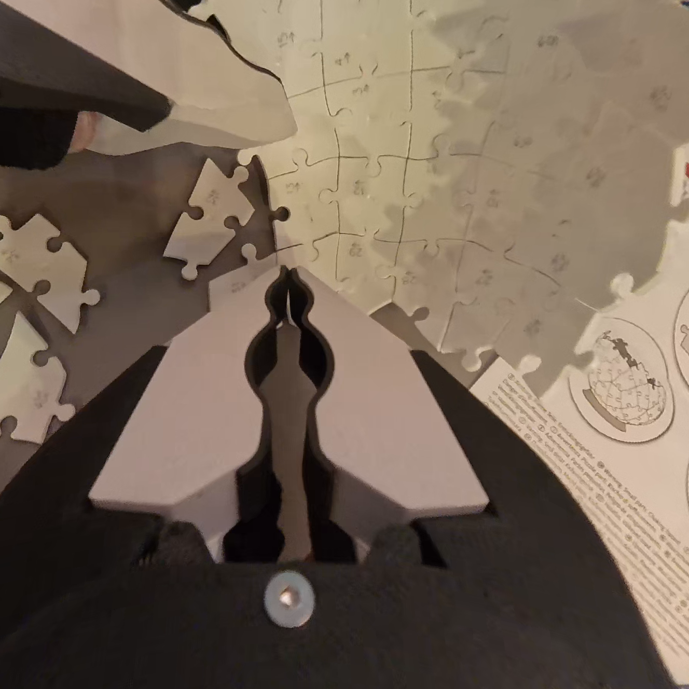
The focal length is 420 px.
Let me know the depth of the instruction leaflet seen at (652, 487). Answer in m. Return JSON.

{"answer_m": 0.192}

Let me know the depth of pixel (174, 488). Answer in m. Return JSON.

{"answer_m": 0.065}

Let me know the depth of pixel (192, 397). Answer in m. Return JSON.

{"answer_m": 0.080}

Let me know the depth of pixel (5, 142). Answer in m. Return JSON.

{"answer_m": 0.083}

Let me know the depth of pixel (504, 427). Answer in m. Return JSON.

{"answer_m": 0.084}

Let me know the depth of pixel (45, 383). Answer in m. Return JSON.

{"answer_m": 0.129}

